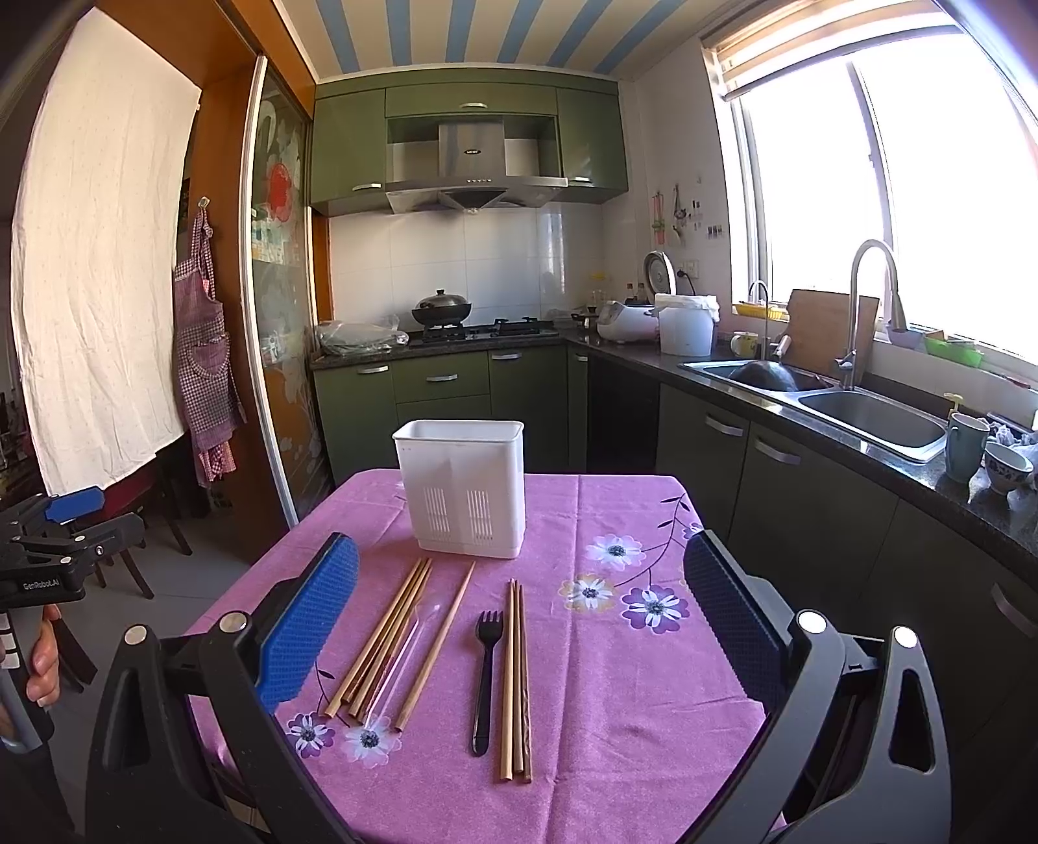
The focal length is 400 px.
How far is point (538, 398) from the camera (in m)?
2.039
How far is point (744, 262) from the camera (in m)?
1.405
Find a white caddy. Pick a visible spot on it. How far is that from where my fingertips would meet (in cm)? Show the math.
Where the fingertips would meet: pixel (518, 538), depth ≈ 12.9 cm
White caddy: pixel (460, 488), depth ≈ 44.0 cm
Forward = object depth - fingertip depth = 44.0 - 12.9 = 31.1 cm
Right of the fingertips ≈ -6.3 cm
Down from the fingertips ≈ 3.0 cm
Total distance = √(forward² + right² + down²) = √(31.1² + (-6.3)² + 3.0²) = 31.9 cm
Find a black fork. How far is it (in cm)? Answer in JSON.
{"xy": [484, 675], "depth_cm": 30.1}
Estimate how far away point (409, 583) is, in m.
0.425
